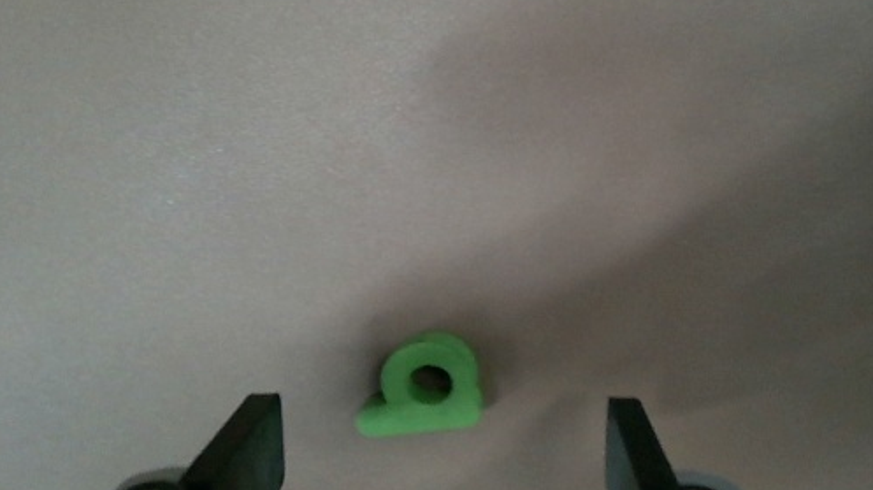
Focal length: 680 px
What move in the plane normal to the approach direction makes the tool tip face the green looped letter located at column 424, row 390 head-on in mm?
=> 7 mm left, then 3 mm up.
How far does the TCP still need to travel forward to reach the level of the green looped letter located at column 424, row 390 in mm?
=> 13 mm.
